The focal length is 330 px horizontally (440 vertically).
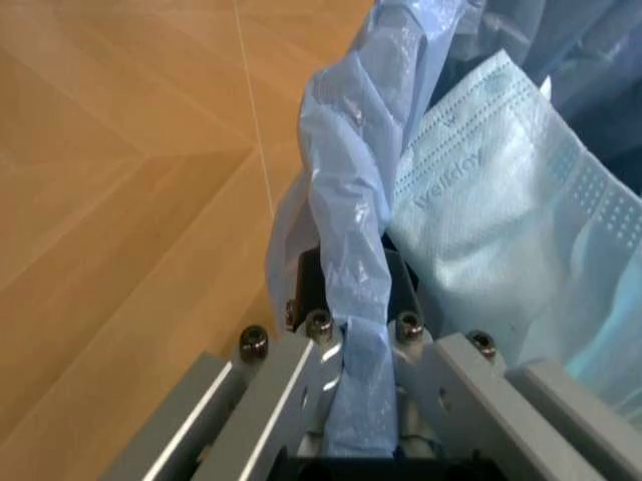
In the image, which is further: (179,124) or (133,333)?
(179,124)

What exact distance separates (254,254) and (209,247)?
0.07m

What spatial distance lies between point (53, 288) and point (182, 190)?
20.4 cm

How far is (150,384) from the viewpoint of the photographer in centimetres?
40.5

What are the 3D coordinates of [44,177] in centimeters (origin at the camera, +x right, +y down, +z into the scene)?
(-44.1, -7.8, 51.8)

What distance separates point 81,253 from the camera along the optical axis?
470 mm

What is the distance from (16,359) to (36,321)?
3.9 centimetres

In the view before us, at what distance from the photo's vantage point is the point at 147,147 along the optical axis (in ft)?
1.91

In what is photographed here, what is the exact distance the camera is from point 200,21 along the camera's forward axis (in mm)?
792

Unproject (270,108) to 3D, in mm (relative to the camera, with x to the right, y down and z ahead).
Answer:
(-101, -210, 683)

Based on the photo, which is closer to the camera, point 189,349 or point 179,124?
point 189,349

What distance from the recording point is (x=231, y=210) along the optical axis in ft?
1.79

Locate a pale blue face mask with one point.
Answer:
(501,200)

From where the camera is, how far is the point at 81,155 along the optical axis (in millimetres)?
550

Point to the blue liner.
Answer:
(346,252)

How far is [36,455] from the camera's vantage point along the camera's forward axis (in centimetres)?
35.5

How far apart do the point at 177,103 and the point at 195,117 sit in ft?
0.16

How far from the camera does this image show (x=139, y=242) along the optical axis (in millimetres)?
494

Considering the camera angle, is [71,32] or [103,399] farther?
[71,32]
